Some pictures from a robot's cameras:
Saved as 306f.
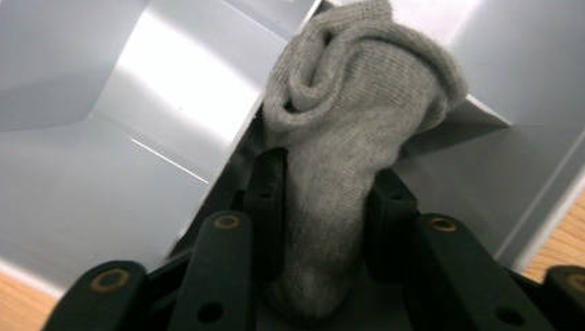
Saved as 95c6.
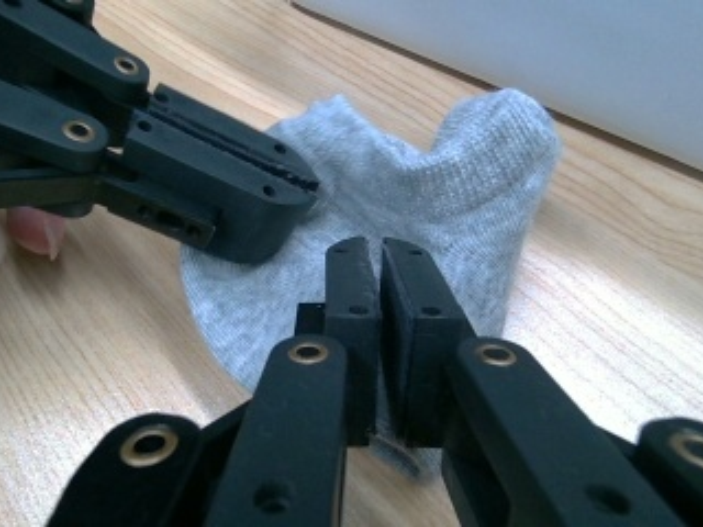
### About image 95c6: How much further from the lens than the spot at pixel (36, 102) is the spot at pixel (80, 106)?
2.0 cm

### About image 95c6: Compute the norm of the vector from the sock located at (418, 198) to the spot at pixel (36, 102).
7.3 cm

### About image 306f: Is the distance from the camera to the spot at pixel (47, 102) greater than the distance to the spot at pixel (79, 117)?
no

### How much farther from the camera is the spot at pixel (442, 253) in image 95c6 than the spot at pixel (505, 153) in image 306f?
2.0 cm

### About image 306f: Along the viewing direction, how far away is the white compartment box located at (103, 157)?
10.6 cm

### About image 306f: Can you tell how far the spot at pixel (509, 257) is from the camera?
6.2 cm

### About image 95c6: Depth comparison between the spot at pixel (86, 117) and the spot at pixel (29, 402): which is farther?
the spot at pixel (29, 402)

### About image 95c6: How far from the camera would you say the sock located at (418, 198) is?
9.5 cm

